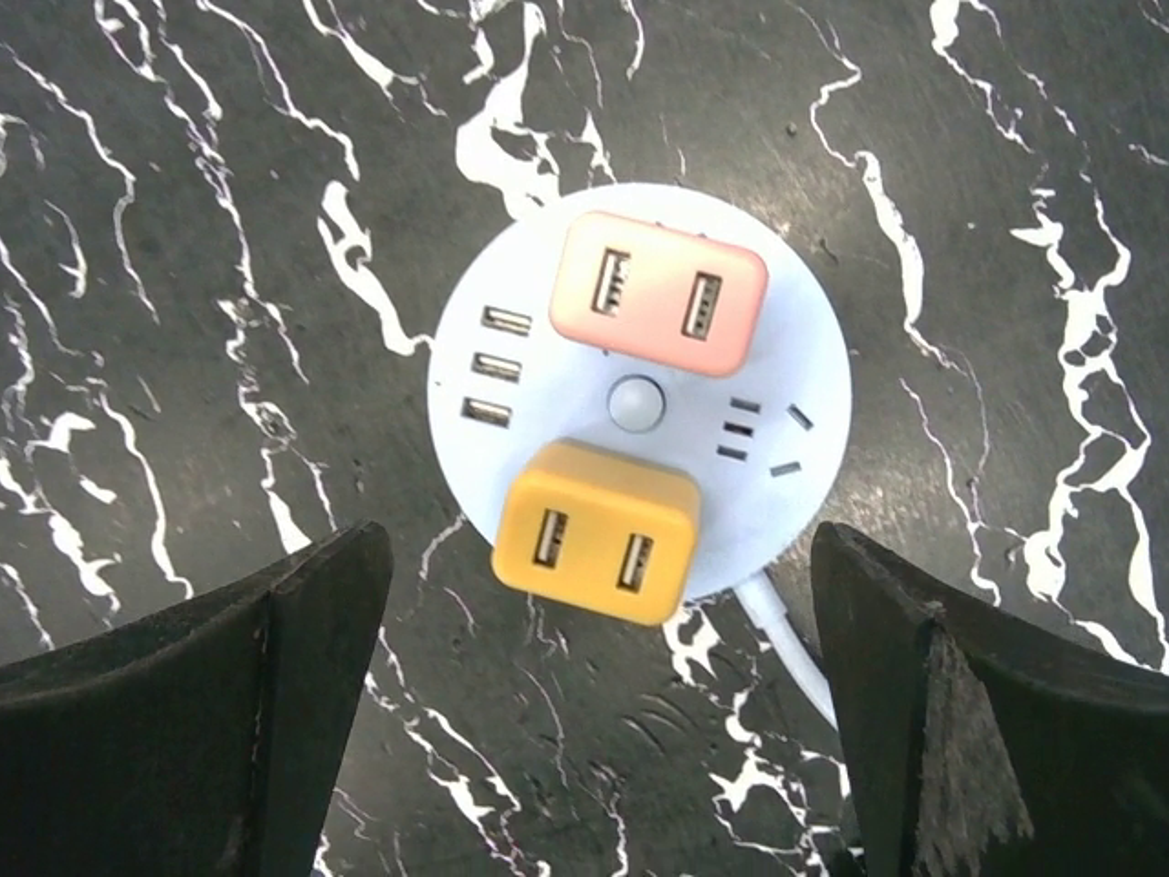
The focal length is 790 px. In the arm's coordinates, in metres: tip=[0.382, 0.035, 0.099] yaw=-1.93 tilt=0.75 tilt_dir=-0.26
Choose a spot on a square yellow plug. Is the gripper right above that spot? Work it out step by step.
Square yellow plug: pixel (598, 530)
Spot straight below the gripper: (604, 522)
Error right in the picture ≈ -0.002 m
Error up in the picture ≈ -0.002 m
Picture right, in the arm's axes = (cos(yaw), sin(yaw)) = (cos(-1.93), sin(-1.93)) = (-0.352, -0.936)
Picture up, in the arm's axes = (-sin(yaw), cos(yaw)) = (0.936, -0.352)
Move = error right × picture right + error up × picture up = -0.002 × (-0.352, -0.936) + (-0.002) × (0.936, -0.352) = (-0.001, 0.003) m
New position = tip + move = (0.382, 0.035) + (-0.001, 0.003) = (0.381, 0.038) m
Distance to move = √((-0.001)² + 0.003²) = 0.003 m
Lined up (within 0.02 m)? 0.003 < 0.02, so yes
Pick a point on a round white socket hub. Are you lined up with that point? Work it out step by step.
Round white socket hub: pixel (813, 391)
Spot straight below the gripper: (604, 522)
Error right in the picture ≈ 0.048 m
Error up in the picture ≈ 0.025 m
Picture right, in the arm's axes = (cos(yaw), sin(yaw)) = (cos(-1.93), sin(-1.93)) = (-0.352, -0.936)
Picture up, in the arm's axes = (-sin(yaw), cos(yaw)) = (0.936, -0.352)
Move = error right × picture right + error up × picture up = 0.048 × (-0.352, -0.936) + 0.025 × (0.936, -0.352) = (0.007, -0.054) m
New position = tip + move = (0.382, 0.035) + (0.007, -0.054) = (0.389, -0.019) m
Distance to move = √(0.007² + (-0.054)²) = 0.054 m
Lined up (within 0.02 m)? 0.054 ≥ 0.02, so no
